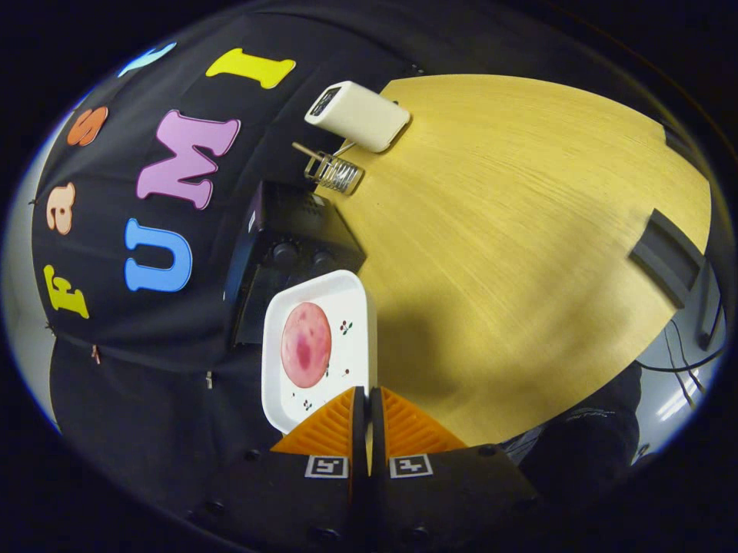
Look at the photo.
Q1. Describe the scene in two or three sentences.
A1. A gripper with orange fingers hovers over a light wooden table, next to a white tray holding a round pinkish item. A black appliance with knobs, a small wire rack and a cream-coloured container sit nearby. Behind them, colourful letters are attached to a black cloth.

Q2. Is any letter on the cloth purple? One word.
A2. Yes

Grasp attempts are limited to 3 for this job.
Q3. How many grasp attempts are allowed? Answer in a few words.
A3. 3 attempts

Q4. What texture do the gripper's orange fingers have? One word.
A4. Ridged

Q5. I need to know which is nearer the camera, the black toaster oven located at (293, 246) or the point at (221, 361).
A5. the black toaster oven located at (293, 246)

